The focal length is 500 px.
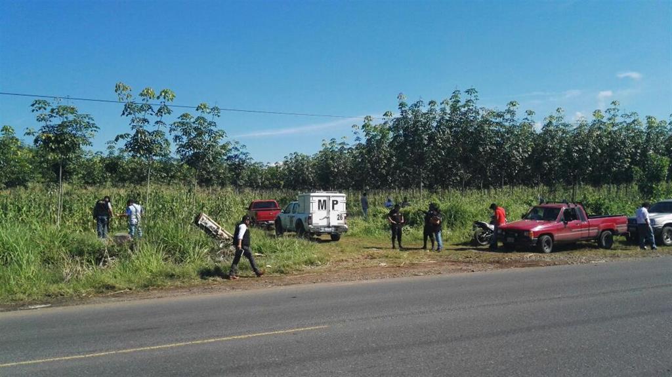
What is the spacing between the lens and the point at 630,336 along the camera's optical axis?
6504mm

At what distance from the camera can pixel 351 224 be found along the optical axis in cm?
2528

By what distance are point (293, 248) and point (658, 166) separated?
2403 cm

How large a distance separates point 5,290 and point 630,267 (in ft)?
50.6

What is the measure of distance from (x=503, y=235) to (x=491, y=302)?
9.28m

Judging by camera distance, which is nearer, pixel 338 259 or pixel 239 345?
pixel 239 345

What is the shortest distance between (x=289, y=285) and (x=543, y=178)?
29.3 metres

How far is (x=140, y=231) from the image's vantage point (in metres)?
14.1

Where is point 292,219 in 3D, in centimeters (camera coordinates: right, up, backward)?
(-192, -139, -2186)

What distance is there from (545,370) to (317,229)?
15618 mm

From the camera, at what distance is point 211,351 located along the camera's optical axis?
20.4 feet

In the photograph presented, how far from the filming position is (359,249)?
1836 centimetres

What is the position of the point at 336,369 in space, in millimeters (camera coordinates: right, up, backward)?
(11, -1976, -5410)

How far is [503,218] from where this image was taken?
714 inches

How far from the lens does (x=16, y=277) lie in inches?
443

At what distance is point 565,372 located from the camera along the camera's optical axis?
17.1 feet

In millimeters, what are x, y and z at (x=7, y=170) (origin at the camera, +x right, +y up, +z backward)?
(-19425, 1087, -29328)

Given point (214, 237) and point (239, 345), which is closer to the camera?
point (239, 345)

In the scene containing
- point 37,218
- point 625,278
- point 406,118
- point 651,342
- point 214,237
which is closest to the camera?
point 651,342

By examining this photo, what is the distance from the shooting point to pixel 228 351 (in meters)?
6.18

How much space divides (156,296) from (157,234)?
11.6 ft

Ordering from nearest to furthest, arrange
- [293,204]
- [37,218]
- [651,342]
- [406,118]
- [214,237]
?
[651,342] → [214,237] → [37,218] → [293,204] → [406,118]
